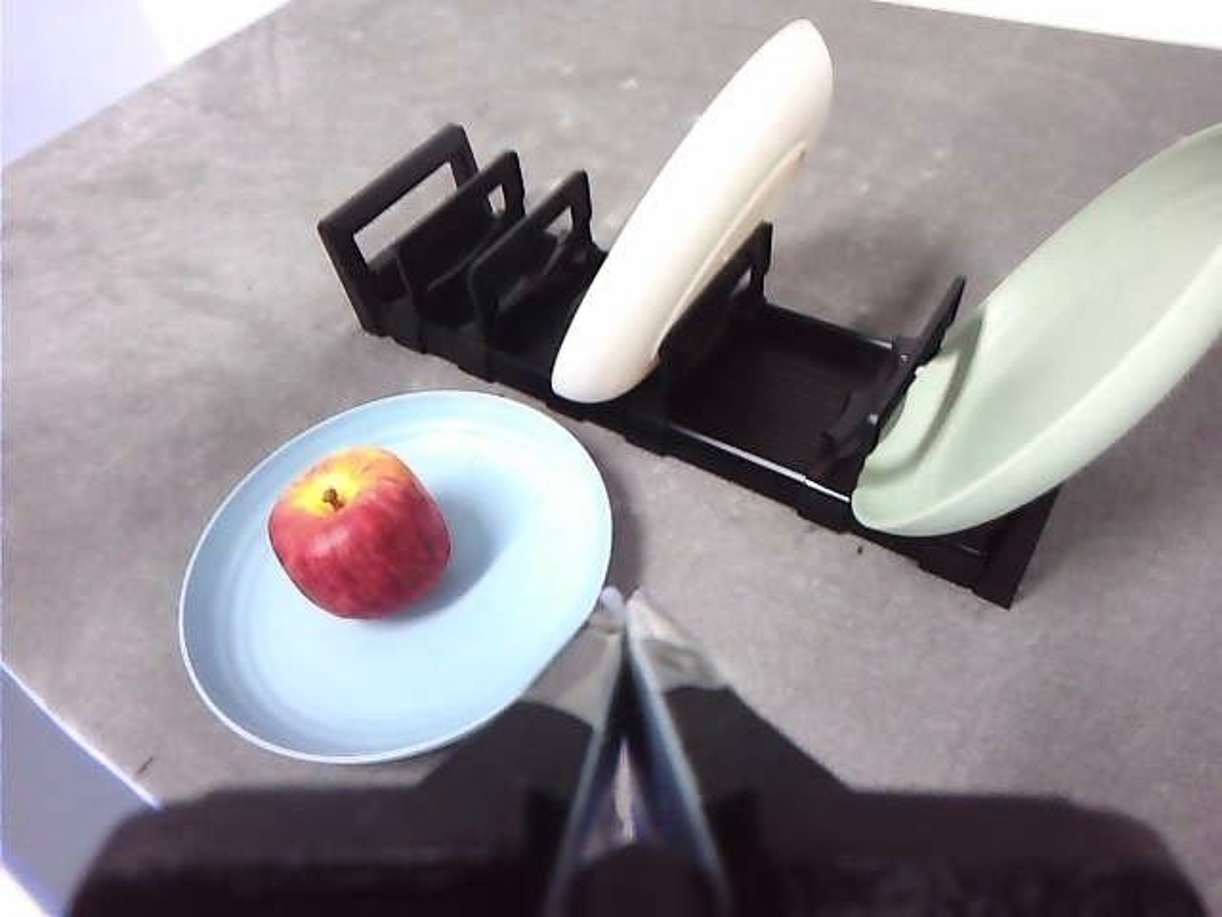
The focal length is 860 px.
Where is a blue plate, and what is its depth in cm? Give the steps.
Pixel: (316, 686)
Endpoints: (214, 711), (575, 440)
Size in the image = √((575 − 214)² + (711 − 440)²) = 451 px
True size ≈ 19.6 cm
Distance = focal length × true size / size in the image = 860 × 19.6 / 451 = 37.4 cm
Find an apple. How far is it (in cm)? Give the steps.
Pixel: (358, 533)
Endpoints: (314, 467), (405, 604)
Size in the image = √((405 − 314)² + (604 − 467)²) = 164 px
True size ≈ 7.1 cm
Distance = focal length × true size / size in the image = 860 × 7.1 / 164 = 37.2 cm
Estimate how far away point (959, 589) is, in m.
0.38
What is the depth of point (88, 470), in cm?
48.5
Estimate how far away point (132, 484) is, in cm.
47.5
